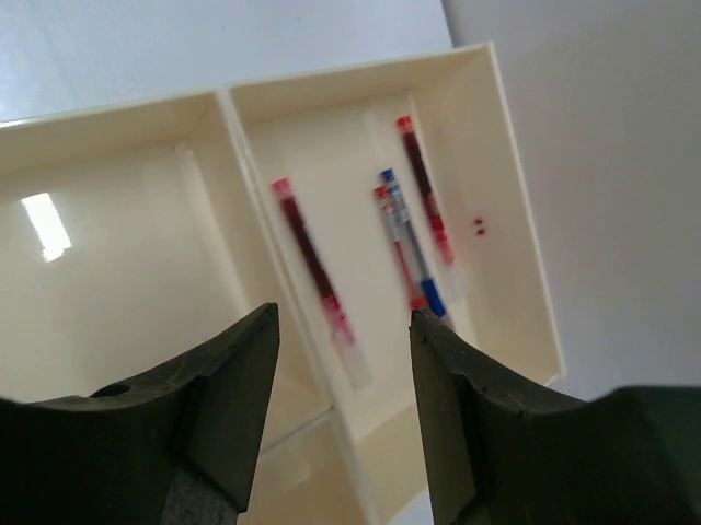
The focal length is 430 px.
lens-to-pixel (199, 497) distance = 0.080 m
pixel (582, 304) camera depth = 0.326 m
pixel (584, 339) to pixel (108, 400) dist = 0.348 m
